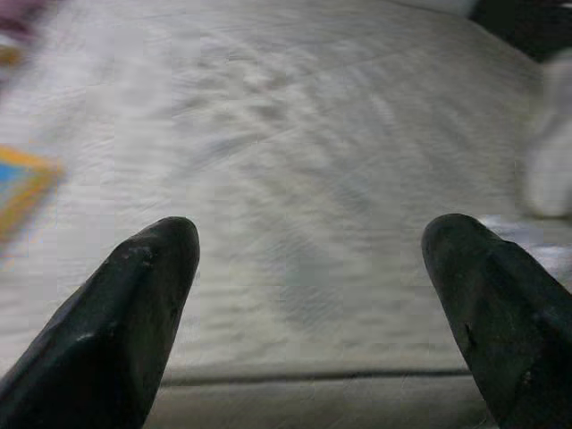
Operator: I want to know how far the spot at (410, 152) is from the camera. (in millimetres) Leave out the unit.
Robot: 482
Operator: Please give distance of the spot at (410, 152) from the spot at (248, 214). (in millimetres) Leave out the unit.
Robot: 267
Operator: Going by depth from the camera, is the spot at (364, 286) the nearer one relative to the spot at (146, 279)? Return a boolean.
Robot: false
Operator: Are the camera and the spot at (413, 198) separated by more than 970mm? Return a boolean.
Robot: false
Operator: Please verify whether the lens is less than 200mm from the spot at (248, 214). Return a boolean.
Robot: false
